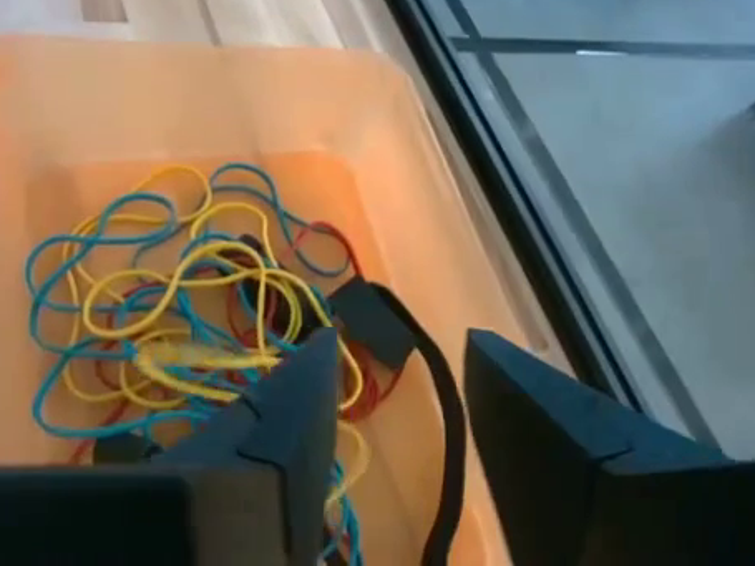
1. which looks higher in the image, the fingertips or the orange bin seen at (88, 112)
In the image, the orange bin seen at (88, 112) appears higher than the fingertips.
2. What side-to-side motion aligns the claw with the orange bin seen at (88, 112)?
Just about 13.1 cm left.
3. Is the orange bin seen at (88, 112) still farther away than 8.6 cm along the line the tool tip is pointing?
yep
